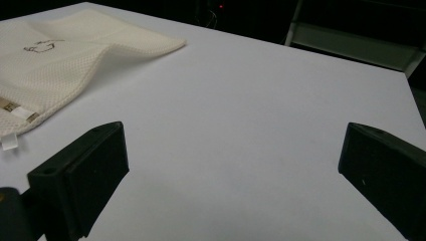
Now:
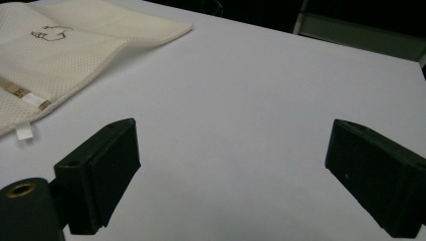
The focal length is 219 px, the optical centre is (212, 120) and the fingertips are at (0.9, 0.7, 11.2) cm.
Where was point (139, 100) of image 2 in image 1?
[133, 112]
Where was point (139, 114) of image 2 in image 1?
[132, 127]
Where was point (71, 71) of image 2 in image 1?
[60, 82]
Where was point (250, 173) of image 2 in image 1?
[247, 183]
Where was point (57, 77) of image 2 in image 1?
[46, 89]
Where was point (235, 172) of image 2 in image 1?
[232, 182]
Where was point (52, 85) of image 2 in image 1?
[41, 98]
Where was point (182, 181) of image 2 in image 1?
[176, 192]
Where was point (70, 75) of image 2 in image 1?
[59, 86]
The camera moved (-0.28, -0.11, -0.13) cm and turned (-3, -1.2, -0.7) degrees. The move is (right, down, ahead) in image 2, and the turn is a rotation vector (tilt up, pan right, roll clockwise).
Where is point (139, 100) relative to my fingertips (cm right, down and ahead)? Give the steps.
In image 1: (133, 112)
Lens distortion: small
Corrected for the turn = (133, 112) rotated by (3, 1.2, 0.7) degrees = (138, 100)
Shift in x = 138 - 139 = -1 px, too small to triangulate
Depth by eye: about 26.1 cm
Right of the camera = (x - centre x) * depth / focal length = (139 - 212) * 26.1 / 219 = -8.7 cm
Down from the camera = (y - centre y) * depth / focal length = (100 - 120) * 26.1 / 219 = -2.4 cm
From the fingertips = (right, down, depth) - fingertips = (-8.7, -2.4, 26.1) - (0.9, 0.7, 11.2) = (-9.6, -3.1, 14.9) cm
Would the fingertips close on that exact spot? no
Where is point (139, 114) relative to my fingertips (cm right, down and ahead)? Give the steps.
In image 1: (132, 127)
Lens distortion: small
Corrected for the turn = (132, 127) rotated by (3, 1.2, 0.7) degrees = (137, 115)
Shift in x = 137 - 139 = -2 px, too small to triangulate
Depth by eye: about 24.2 cm
Right of the camera = (x - centre x) * depth / focal length = (139 - 212) * 24.2 / 219 = -8.1 cm
Down from the camera = (y - centre y) * depth / focal length = (114 - 120) * 24.2 / 219 = -0.7 cm
From the fingertips = (right, down, depth) - fingertips = (-8.1, -0.7, 24.2) - (0.9, 0.7, 11.2) = (-9.0, -1.4, 13.0) cm
Would the fingertips close on that exact spot? no
